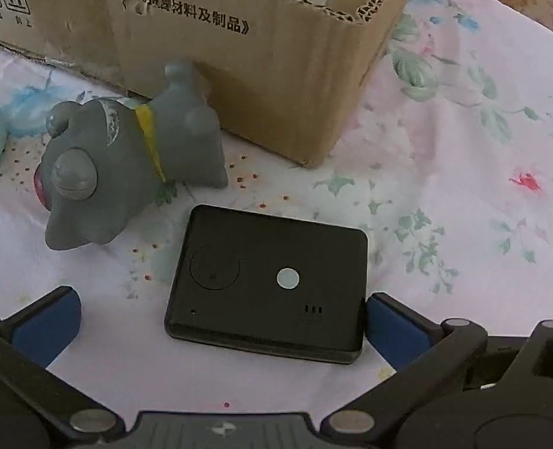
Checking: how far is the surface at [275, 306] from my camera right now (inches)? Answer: 5.7 inches
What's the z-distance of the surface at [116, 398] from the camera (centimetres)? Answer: 13.2 centimetres
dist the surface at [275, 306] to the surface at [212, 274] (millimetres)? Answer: 24 millimetres
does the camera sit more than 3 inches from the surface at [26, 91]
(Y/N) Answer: Y
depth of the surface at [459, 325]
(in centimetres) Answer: 9.3 centimetres
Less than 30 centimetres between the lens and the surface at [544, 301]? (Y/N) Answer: Y
